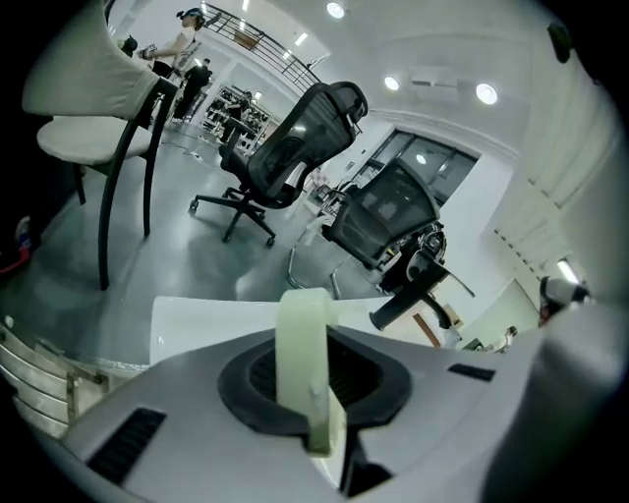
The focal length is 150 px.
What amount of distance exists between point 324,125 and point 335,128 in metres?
0.07

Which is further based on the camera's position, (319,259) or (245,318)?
(319,259)

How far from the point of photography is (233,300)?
620 mm

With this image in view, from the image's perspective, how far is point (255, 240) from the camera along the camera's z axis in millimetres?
1074

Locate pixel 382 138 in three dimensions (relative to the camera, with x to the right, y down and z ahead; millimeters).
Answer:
(2599, -4225, 4391)

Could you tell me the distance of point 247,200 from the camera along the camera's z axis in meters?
1.00

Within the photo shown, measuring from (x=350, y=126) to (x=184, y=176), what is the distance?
142.6cm

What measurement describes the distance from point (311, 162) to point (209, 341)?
986 millimetres

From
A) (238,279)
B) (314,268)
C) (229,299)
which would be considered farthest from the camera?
(314,268)

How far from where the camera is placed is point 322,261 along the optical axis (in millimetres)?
1572

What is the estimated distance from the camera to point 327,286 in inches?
49.51

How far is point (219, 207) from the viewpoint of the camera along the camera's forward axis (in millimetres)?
1062

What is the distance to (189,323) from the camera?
0.10 m

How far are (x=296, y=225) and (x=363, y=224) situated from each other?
3.781ft

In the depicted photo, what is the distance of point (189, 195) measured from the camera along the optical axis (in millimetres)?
897

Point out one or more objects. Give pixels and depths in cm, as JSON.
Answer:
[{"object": "faucet", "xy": [416, 287], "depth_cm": 24.5}]

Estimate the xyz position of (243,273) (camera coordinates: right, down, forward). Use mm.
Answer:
(-384, 121, 774)

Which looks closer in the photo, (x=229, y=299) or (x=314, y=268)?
(x=229, y=299)
